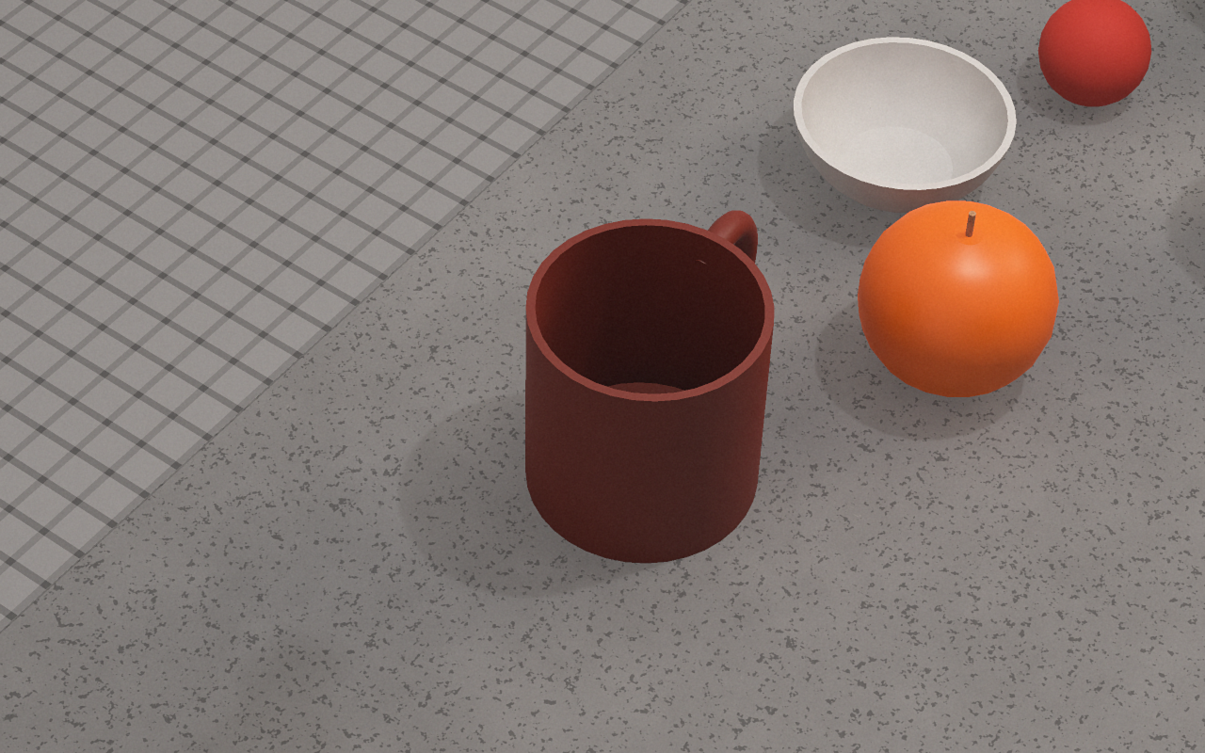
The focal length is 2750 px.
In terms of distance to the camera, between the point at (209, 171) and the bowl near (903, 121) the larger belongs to the point at (209, 171).
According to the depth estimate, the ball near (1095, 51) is 103.4 centimetres from the camera.
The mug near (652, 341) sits 94.4 centimetres from the camera.
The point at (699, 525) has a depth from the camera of 90.6 centimetres.
